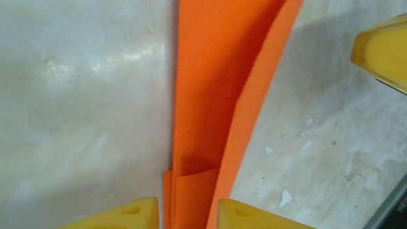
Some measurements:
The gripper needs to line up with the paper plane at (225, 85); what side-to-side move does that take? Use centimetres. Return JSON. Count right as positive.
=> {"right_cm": 1.8}
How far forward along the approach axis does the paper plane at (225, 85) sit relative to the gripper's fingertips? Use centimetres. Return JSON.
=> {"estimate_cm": 6.0}
